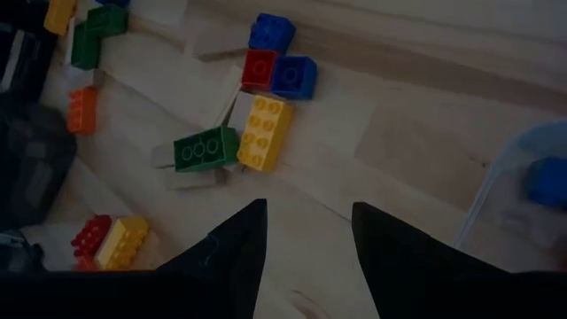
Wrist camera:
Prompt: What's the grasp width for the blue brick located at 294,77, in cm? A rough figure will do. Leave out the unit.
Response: 4

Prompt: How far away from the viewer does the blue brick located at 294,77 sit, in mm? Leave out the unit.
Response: 244

